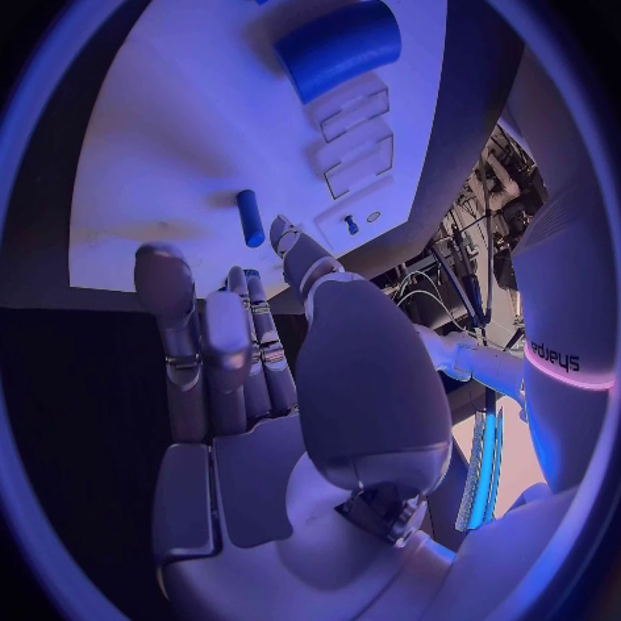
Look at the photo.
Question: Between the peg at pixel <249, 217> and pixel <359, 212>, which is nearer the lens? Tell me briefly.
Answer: Should be the peg at pixel <249, 217>.

